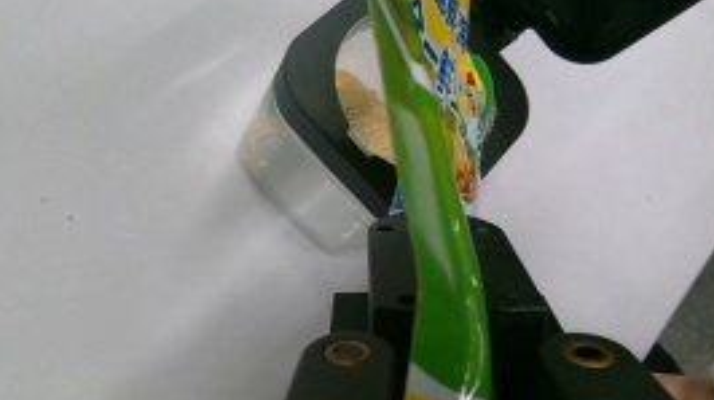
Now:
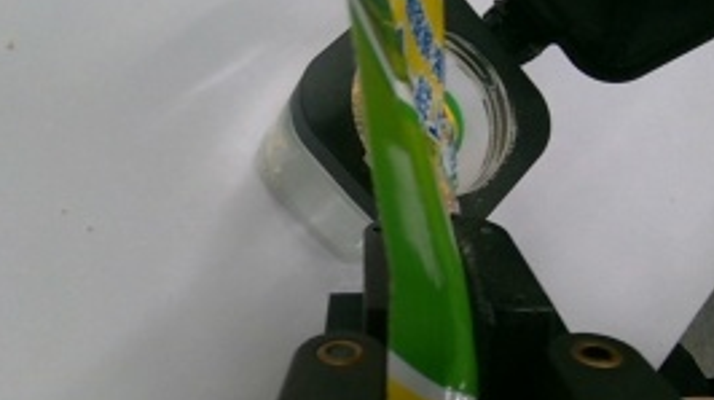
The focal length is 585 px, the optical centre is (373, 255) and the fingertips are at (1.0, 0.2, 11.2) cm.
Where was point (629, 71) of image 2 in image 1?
[602, 50]
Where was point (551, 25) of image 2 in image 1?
[525, 11]
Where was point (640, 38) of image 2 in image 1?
[611, 19]
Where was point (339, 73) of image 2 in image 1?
[324, 56]
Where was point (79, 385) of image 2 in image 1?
[65, 383]
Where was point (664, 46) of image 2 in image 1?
[634, 25]
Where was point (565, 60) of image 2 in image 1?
[540, 43]
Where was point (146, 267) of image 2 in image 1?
[129, 258]
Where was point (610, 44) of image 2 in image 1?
[583, 25]
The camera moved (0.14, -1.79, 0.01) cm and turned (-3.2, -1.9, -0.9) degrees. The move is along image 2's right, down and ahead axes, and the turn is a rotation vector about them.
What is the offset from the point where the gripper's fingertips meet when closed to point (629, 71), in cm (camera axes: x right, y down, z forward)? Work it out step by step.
Match in image 1: (602, 50)
Lens distortion: small
With the camera's turn undone = (602, 50) rotated by (3.2, 1.9, 0.9) degrees = (634, 13)
Parallax in y = 13 - 71 = -58 px
Pixels from centre = 13 - 255 = -242 px
Depth = (focal length × move down - pixels from centre × move ahead) / parallax = (585 × (-1.79) - (-242) × 0.01) / (-58) = (-1047.15 - (-2.42)) / (-58) = -1044.73 / (-58) = 18.0 cm
Right of the camera = (x - centre x) × depth / focal length = (629 - 373) × 18.0 / 585 = 7.9 cm
Down from the camera = (y - centre y) × depth / focal length = (71 - 255) × 18.0 / 585 = -5.7 cm
Offset = (right, down, depth) - fingertips = (7.9, -5.7, 18.0) - (1.0, 0.2, 11.2) = (6.9, -5.9, 6.8) cm
Between the fingers? no
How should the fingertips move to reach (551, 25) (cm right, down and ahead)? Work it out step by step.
Match in image 1: (525, 11)
Lens distortion: small
With the camera's turn undone = (525, 11) rotated by (3.2, 1.9, 0.9) degrees = (554, -28)
Parallax in y = -28 - 25 = -53 px
Pixels from centre = -28 - 255 = -283 px
Depth = (focal length × move down - pixels from centre × move ahead) / parallax = (585 × (-1.79) - (-283) × 0.01) / (-53) = (-1047.15 - (-2.83)) / (-53) = -1044.32 / (-53) = 19.7 cm
Right of the camera = (x - centre x) × depth / focal length = (551 - 373) × 19.7 / 585 = 6.0 cm
Down from the camera = (y - centre y) × depth / focal length = (25 - 255) × 19.7 / 585 = -7.7 cm
Offset = (right, down, depth) - fingertips = (6.0, -7.7, 19.7) - (1.0, 0.2, 11.2) = (5.0, -7.9, 8.5) cm
Between the fingers? no
